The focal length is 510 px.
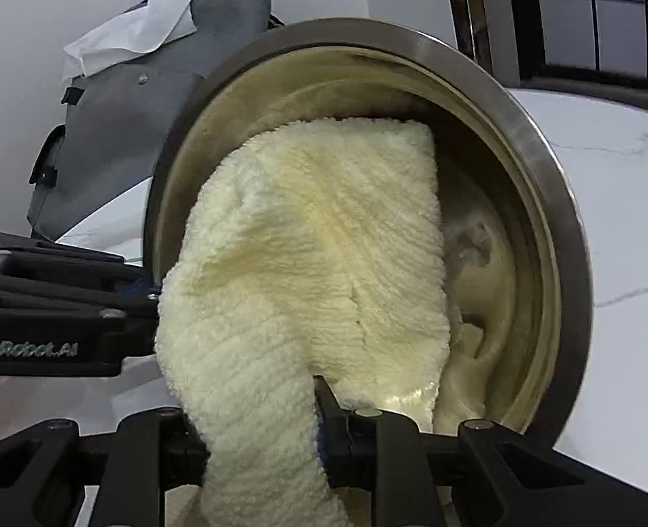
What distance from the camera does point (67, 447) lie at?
3.04 inches

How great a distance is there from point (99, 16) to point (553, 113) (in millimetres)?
739

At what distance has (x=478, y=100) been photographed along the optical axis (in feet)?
0.329

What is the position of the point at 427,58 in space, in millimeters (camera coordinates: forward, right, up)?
(105, 24, 45)

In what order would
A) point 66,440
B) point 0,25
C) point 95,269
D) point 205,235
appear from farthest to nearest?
point 0,25 → point 95,269 → point 205,235 → point 66,440

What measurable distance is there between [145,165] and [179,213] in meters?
0.457

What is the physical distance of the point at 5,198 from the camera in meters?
0.699

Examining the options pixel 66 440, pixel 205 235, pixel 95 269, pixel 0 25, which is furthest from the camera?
pixel 0 25

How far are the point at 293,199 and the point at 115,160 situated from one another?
1.771 ft

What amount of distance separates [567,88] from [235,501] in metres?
2.336

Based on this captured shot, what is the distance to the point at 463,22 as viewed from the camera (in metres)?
1.923

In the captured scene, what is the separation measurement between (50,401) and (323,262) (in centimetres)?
17.9

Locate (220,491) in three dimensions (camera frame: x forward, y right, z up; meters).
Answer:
(0.089, -0.019, -0.044)

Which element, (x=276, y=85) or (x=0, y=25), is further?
(x=0, y=25)

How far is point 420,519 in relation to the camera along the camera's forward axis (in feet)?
0.202

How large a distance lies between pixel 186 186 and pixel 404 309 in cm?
7.7

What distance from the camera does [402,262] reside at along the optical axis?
0.126 m

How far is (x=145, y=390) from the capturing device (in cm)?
21.7

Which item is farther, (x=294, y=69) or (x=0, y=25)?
(x=0, y=25)

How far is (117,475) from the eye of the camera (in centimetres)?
7.0

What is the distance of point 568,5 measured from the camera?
1.806 metres

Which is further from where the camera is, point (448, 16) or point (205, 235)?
point (448, 16)

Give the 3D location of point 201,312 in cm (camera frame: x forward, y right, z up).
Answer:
(10.9, -2.7, -1.1)
